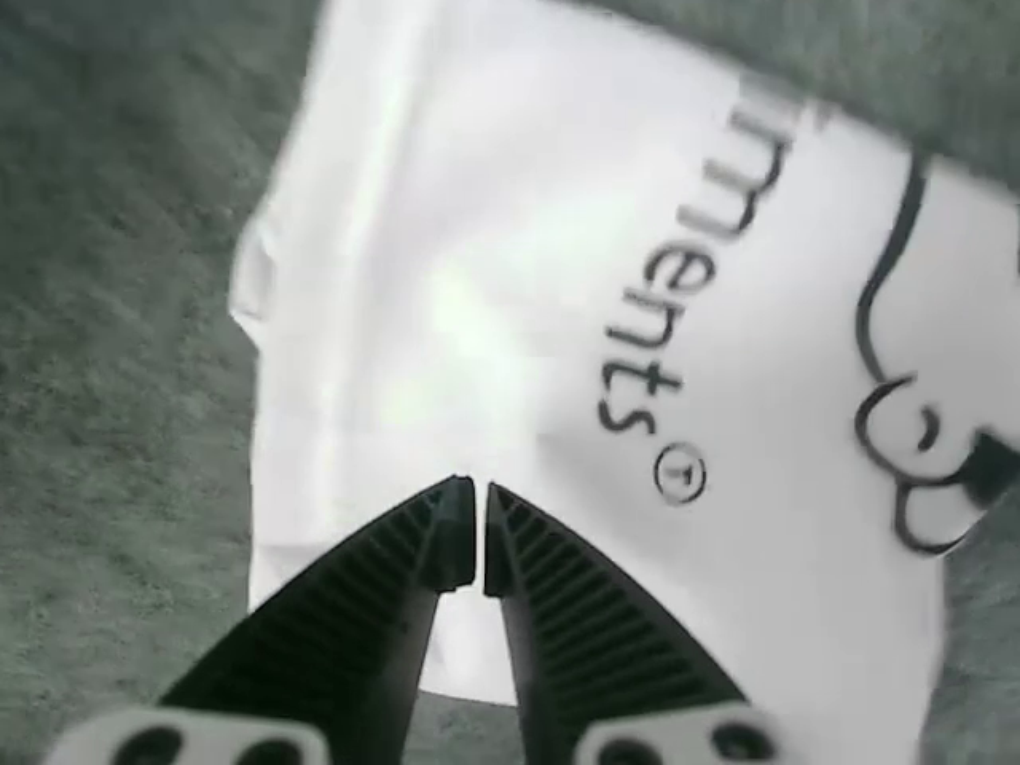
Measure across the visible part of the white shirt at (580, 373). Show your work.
True size ≈ 18.6 cm
Endpoints: (238, 252), (980, 516)
Size in pixels = sqrt((980 - 238)^2 + (516 - 252)^2) = 788 px
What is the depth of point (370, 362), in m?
0.157
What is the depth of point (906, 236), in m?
0.151
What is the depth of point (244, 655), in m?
0.086
